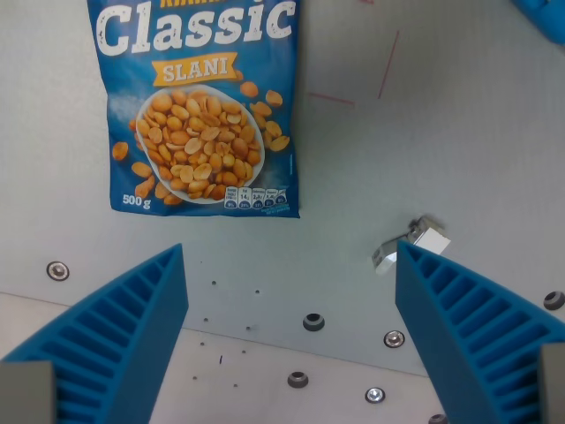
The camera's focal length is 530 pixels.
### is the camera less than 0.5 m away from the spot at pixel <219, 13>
yes

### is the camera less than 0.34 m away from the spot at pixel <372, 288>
no

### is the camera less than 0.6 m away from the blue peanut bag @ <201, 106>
yes

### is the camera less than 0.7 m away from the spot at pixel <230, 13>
yes

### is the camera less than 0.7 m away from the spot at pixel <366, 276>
yes

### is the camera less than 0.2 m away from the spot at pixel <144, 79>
no

